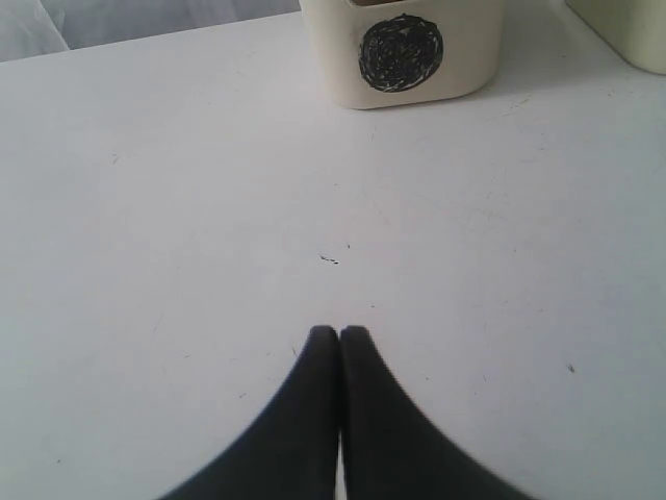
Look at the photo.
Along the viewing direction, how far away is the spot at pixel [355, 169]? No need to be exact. 36 centimetres
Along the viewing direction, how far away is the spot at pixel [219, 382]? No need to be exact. 25 centimetres
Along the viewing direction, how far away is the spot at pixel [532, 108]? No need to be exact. 38 centimetres
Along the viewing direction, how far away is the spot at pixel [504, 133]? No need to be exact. 36 centimetres
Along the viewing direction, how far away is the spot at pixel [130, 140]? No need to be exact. 46 centimetres
